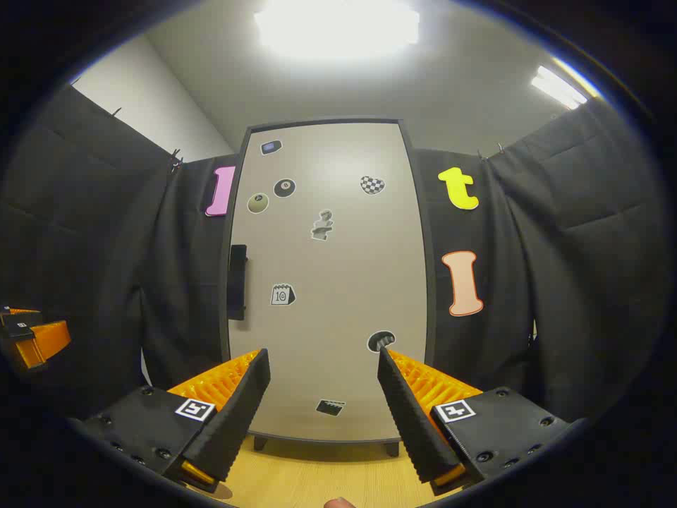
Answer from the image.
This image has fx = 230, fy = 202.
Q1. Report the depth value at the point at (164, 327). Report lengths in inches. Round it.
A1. Roughly 30 inches from the viewpoint.

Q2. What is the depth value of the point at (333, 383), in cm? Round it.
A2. 34 centimetres or so.

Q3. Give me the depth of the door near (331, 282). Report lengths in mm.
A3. The depth is 367 millimetres.

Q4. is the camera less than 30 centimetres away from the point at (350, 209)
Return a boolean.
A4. false

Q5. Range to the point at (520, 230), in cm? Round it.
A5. Approximately 74 centimetres.

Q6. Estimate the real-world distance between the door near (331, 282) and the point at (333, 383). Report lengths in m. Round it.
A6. Just about 0.20 metres.

